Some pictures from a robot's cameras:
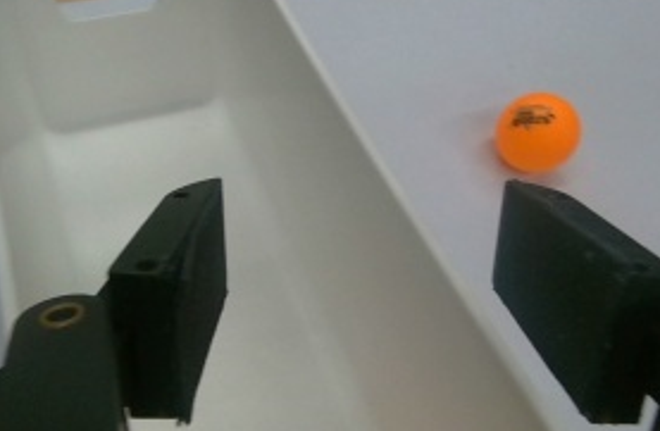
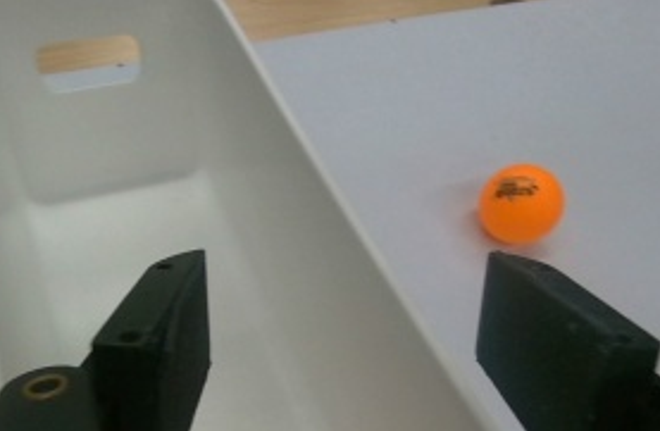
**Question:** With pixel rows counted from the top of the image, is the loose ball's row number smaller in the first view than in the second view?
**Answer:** Yes

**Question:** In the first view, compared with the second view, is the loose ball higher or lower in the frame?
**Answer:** Higher

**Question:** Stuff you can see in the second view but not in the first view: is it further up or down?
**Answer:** Up

